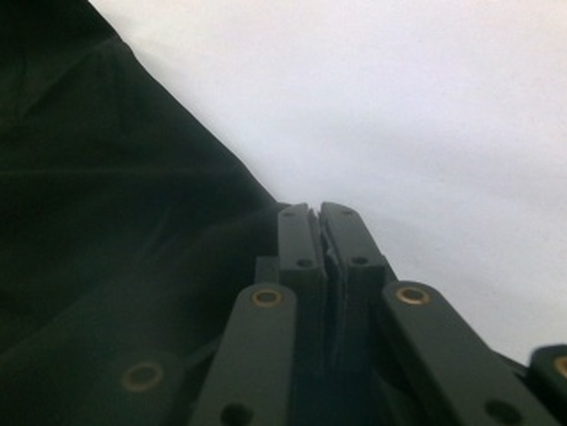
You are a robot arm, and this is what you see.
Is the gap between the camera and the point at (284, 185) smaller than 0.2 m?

yes

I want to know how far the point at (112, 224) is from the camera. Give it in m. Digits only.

0.125

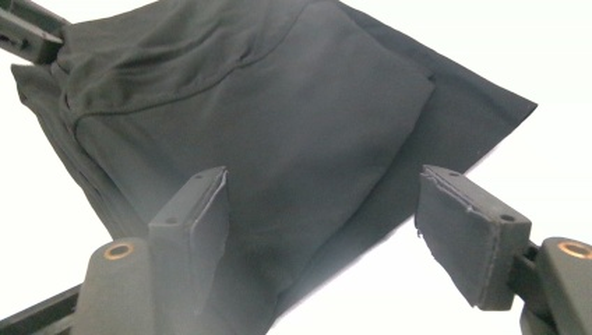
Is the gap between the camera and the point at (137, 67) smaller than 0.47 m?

yes

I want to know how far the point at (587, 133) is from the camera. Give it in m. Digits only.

0.144

